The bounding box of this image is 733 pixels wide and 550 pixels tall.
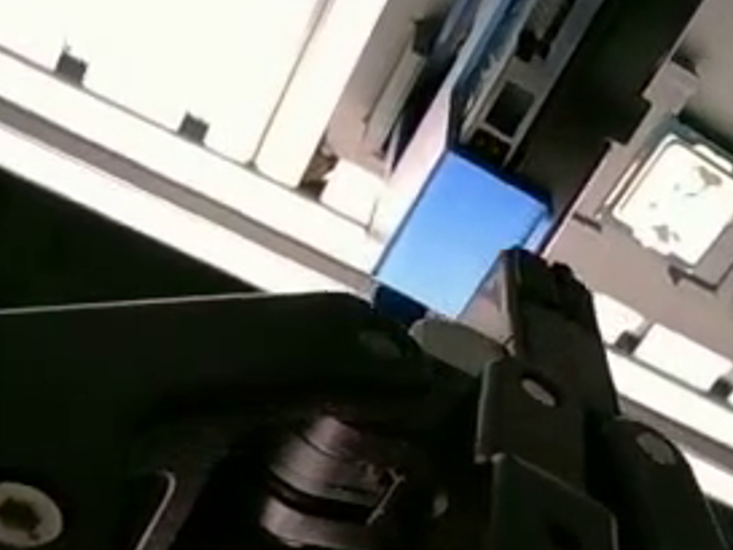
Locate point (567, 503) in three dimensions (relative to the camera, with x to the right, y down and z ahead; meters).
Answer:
(0.019, 0.021, 0.098)

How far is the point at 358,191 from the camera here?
1.137 ft

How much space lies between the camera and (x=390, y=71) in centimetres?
32.5

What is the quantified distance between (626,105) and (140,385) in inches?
4.21

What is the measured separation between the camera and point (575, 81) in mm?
171

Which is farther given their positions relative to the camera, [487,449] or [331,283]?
[331,283]

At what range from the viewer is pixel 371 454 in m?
0.111

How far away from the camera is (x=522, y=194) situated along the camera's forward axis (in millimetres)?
175

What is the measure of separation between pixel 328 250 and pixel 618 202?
0.315 feet

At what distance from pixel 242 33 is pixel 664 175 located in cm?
13.2

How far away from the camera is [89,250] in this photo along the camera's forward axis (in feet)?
4.186

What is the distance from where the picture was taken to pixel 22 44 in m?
0.334

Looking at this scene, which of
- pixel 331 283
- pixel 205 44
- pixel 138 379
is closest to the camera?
pixel 138 379

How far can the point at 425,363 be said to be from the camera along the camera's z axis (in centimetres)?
11.6

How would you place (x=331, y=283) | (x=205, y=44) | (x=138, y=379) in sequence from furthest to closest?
(x=331, y=283)
(x=205, y=44)
(x=138, y=379)

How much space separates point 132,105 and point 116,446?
0.884ft

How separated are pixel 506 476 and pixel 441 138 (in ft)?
0.311

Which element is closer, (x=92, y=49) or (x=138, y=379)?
(x=138, y=379)

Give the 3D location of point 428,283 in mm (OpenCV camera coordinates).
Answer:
(11, 2, 183)

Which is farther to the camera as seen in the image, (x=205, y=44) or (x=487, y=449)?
(x=205, y=44)

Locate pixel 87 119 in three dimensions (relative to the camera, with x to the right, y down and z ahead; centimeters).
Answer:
(-8.6, -4.7, 34.3)

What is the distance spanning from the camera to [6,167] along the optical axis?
34.9 centimetres
